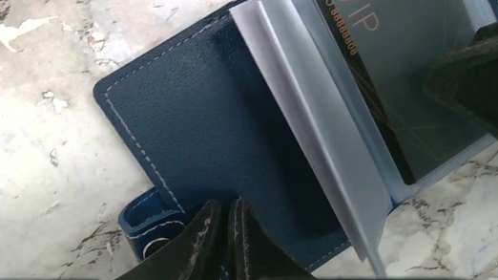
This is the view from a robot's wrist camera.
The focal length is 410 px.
> how far is the black VIP credit card at (388, 0) in front of gripper along the direction its pointing
Tell me briefly.
Approximately 6.1cm.
> Where is the card holder at (186, 100) left-right relative to the gripper fingers, and how far? Reply in plain English.
1.4cm to the left to line up with the card holder at (186, 100).
> Along the approach axis only, how far from the fingertips to the card holder at (186, 100)? Tell me briefly.
Something like 2.9cm.
> In this picture, the black VIP credit card at (388, 0) is left of the gripper or right? Tell me briefly.
Hmm, right.
